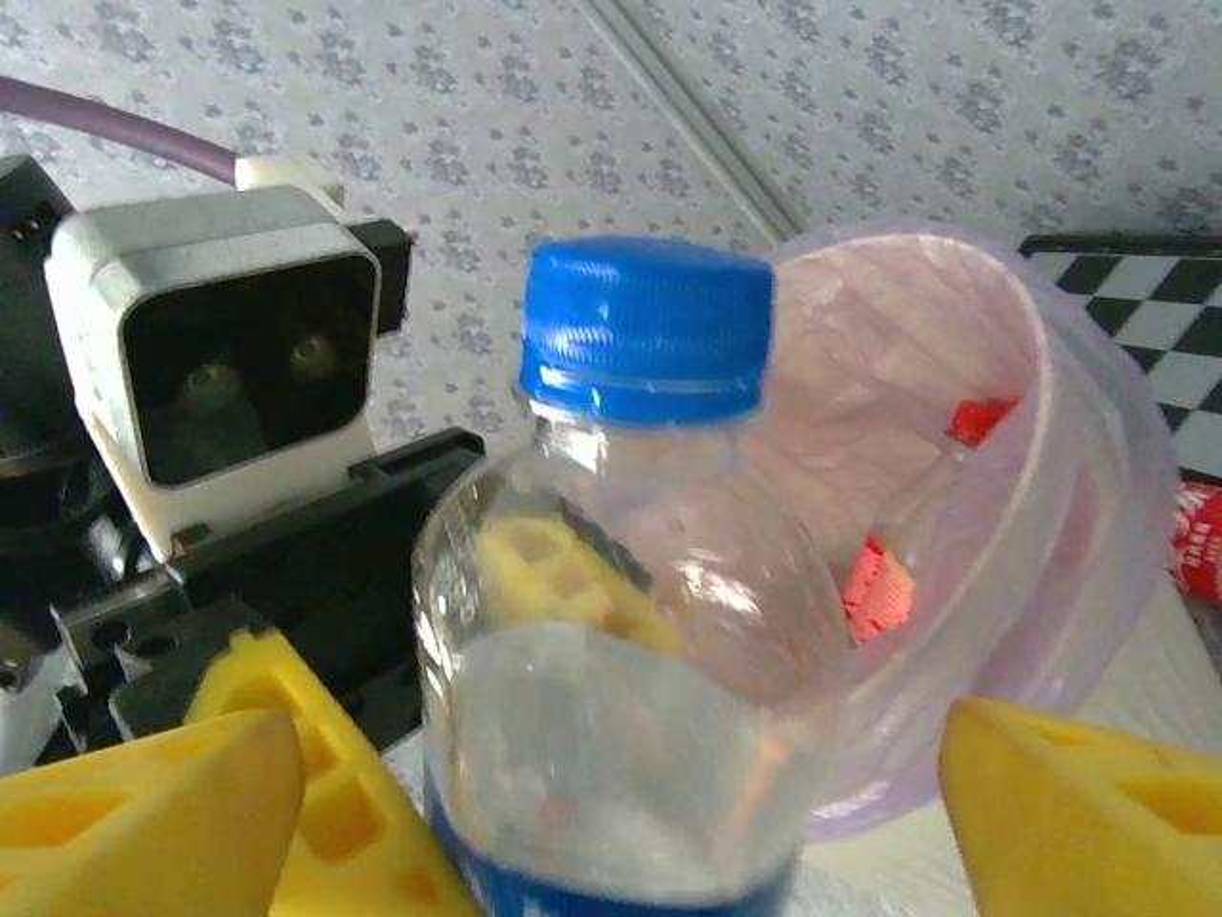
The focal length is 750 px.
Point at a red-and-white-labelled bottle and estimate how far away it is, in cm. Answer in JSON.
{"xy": [1194, 564], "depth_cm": 39.5}
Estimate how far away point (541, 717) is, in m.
0.096
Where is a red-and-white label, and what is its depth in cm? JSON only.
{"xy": [875, 600], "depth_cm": 35.4}
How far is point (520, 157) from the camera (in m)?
0.778
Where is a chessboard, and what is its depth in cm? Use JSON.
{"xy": [1152, 291], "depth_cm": 52.8}
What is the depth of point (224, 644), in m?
0.124
